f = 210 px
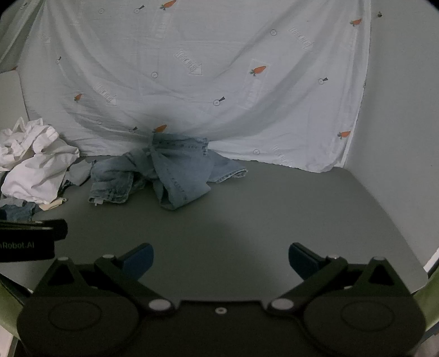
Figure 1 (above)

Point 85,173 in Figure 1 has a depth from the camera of 0.68 m.
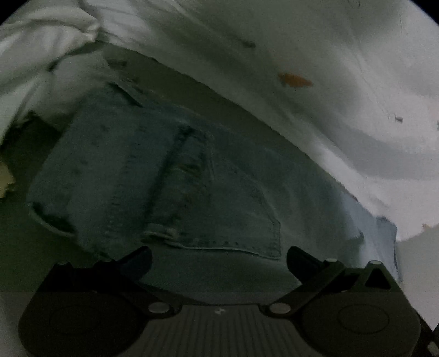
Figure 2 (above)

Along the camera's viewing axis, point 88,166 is 0.15 m out.
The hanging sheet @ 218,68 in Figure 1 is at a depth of 0.68 m.
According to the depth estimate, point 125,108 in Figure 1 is 0.78 m from the camera.
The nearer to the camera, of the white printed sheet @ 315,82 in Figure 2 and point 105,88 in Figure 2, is point 105,88 in Figure 2.
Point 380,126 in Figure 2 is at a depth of 0.34 m.
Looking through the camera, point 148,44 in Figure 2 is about 0.35 m away.
